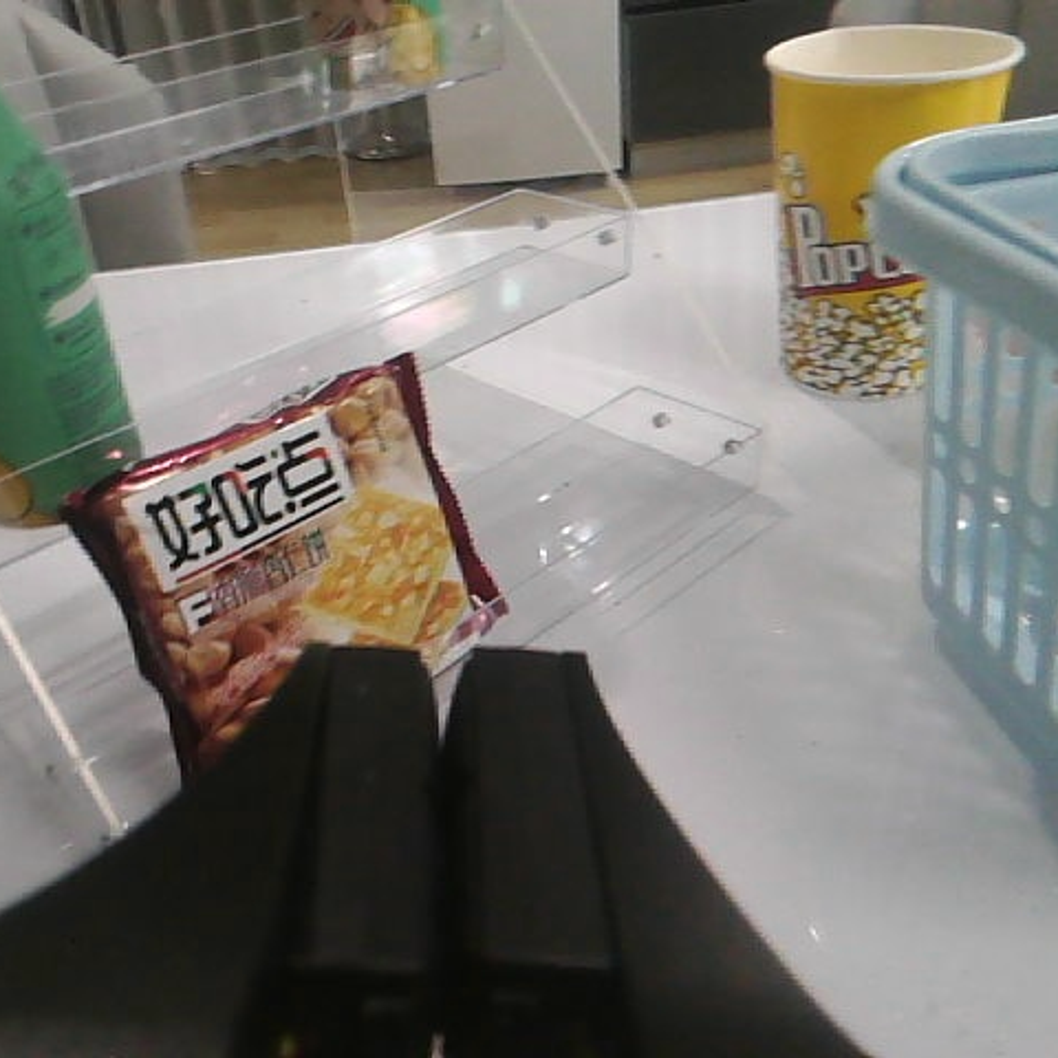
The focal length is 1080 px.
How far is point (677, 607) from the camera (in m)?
0.472
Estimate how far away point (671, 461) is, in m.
0.575
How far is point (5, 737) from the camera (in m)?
0.440
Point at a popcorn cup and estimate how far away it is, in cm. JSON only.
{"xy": [858, 89], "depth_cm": 51.0}
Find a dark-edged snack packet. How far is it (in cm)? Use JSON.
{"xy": [300, 527], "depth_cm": 38.5}
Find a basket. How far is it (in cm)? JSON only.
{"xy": [1045, 516], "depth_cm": 33.2}
